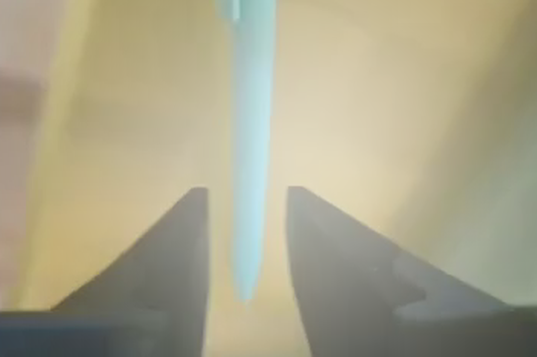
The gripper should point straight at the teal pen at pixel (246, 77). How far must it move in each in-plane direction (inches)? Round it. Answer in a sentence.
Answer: Before approaching the teal pen at pixel (246, 77), the arm must first move 0 inches left and 1 inch up.
